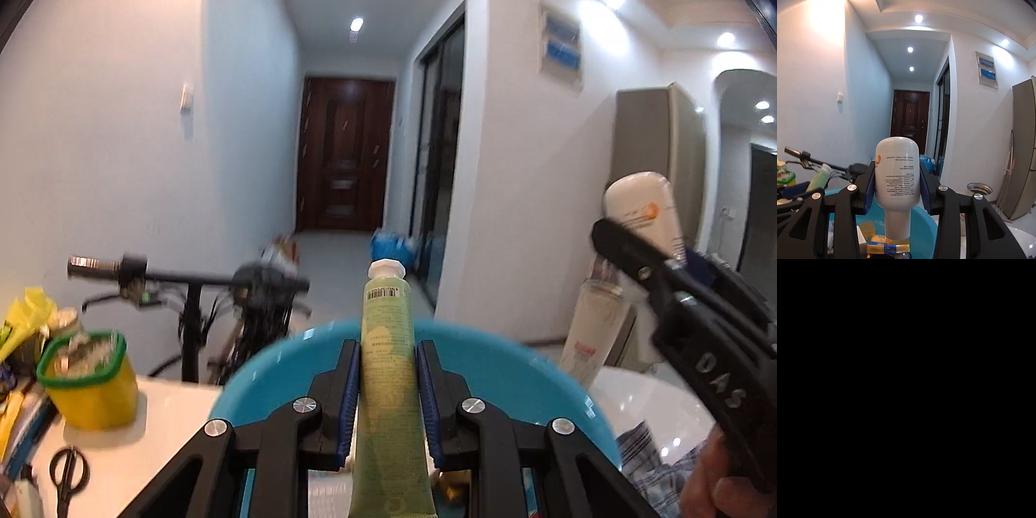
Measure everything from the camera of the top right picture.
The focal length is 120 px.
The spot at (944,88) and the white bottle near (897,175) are 8 ft apart.
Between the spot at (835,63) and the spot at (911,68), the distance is 7 ft.
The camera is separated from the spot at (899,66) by 9 ft.
